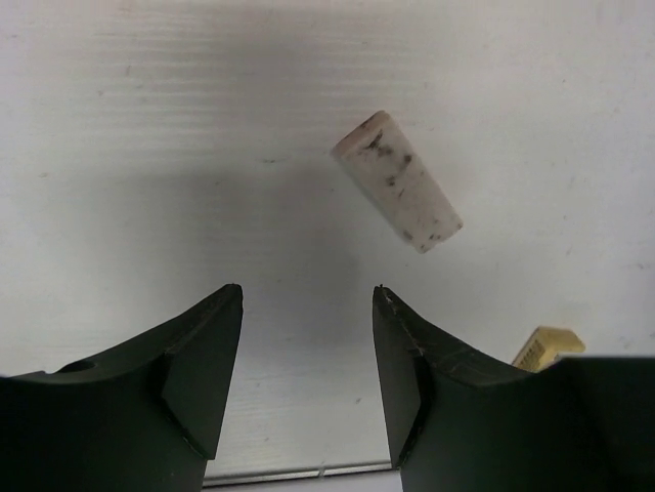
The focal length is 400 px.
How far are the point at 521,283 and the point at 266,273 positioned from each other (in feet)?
0.39

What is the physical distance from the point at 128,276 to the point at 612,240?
211 mm

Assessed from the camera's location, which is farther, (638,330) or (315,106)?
(638,330)

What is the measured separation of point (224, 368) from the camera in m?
0.12

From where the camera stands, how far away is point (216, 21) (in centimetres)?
11.6

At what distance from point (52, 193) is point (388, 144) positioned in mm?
116

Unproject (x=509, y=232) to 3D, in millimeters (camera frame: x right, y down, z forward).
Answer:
(81, -8, 171)

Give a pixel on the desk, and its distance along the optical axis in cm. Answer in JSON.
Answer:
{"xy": [154, 154], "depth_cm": 13.5}

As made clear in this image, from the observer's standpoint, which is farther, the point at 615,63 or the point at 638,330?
the point at 638,330

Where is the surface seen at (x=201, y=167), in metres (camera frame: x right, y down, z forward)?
(-0.041, -0.029, 0.139)

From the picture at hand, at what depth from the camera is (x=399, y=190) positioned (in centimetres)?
14.2

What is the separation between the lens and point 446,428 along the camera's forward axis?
60 millimetres

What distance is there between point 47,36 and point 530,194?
17.4 cm

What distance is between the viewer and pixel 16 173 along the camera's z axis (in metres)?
0.13

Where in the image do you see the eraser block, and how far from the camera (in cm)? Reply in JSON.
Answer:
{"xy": [397, 195], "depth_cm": 14.3}

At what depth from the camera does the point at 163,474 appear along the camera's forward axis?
0.08 m

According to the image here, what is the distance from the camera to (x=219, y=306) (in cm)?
11.8

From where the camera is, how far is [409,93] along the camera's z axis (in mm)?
134

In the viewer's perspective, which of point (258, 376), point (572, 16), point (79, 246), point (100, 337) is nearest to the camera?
point (572, 16)
